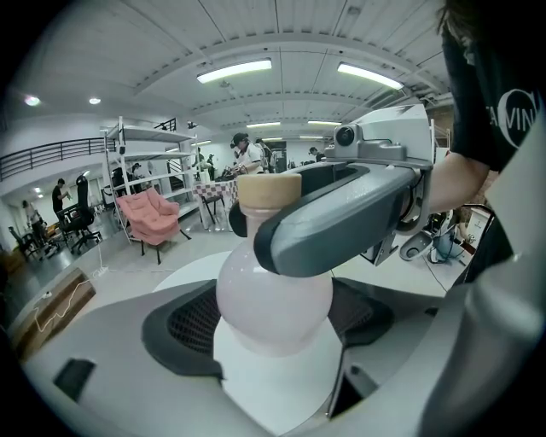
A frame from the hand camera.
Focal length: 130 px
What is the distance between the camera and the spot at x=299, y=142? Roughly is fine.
5.0m.
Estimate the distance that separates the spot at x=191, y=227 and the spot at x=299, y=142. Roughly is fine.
5.2m.
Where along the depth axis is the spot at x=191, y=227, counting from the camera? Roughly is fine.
2.2m.
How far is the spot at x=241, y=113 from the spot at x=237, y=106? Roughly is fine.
0.6m.
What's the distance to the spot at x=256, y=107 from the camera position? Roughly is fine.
3.3m.
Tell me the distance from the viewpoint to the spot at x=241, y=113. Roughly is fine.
3.6m.
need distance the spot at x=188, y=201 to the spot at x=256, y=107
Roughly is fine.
3.5m.
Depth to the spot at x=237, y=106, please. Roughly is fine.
3.0m.
